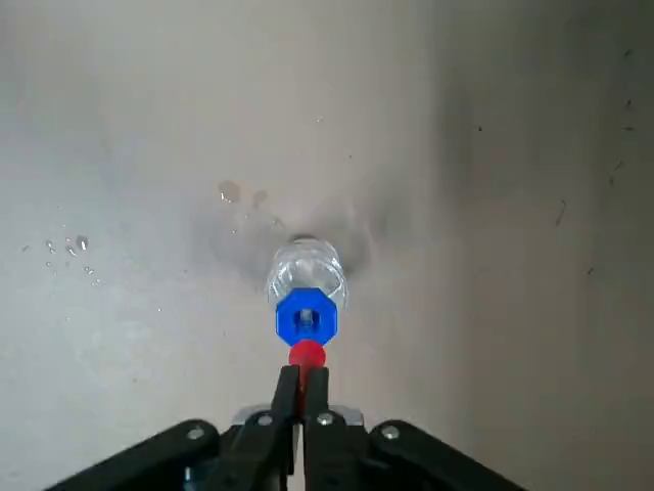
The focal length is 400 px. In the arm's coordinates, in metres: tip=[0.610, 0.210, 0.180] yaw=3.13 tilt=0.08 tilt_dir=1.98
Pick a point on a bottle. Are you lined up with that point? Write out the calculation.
Bottle: pixel (305, 263)
Where the gripper would land: (309, 319)
Offset right in the picture ≈ -0.003 m
Offset up in the picture ≈ 0.022 m
Picture right, in the arm's axes = (cos(yaw), sin(yaw)) = (cos(3.13), sin(3.13)) = (-1.000, 0.012)
Picture up, in the arm's axes = (-sin(yaw), cos(yaw)) = (-0.012, -1.000)
Move = offset right × picture right + offset up × picture up = -0.003 × (-1.000, 0.012) + 0.022 × (-0.012, -1.000) = (0.003, -0.022) m
Goal = tip + move = (0.610, 0.210) + (0.003, -0.022) = (0.613, 0.188) m
Distance to move = √(0.003² + (-0.022)²) = 0.022 m
Lined up (within 0.02 m)? 0.022 ≥ 0.02, so no
